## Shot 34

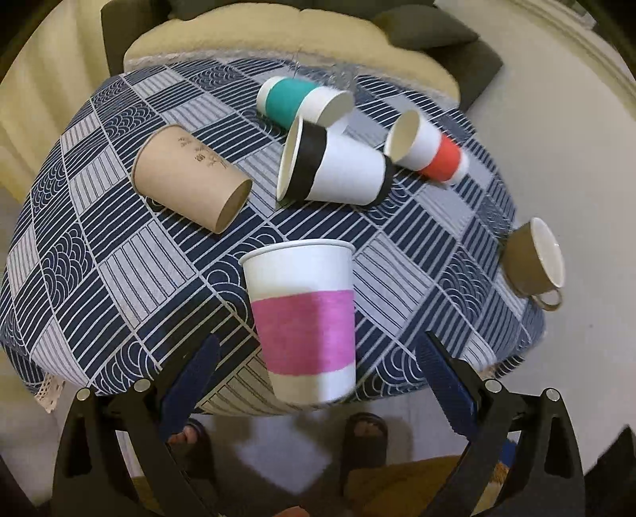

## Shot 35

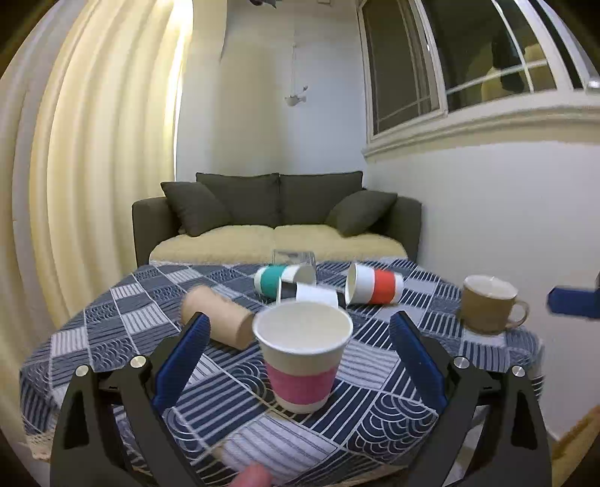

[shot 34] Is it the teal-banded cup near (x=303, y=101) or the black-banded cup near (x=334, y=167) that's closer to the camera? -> the black-banded cup
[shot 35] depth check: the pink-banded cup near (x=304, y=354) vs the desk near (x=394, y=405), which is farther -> the desk
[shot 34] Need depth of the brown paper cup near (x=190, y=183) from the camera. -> ~15.0 centimeters
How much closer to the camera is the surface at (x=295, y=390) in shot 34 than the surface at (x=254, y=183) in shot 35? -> 125.6 centimeters
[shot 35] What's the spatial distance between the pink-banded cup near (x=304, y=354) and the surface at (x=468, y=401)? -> ~10.8 centimeters
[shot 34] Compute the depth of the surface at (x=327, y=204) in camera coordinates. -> ~23.1 centimeters
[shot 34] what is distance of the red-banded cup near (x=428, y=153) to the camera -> ~22.7 centimeters
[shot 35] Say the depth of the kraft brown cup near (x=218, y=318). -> ~25.7 centimeters
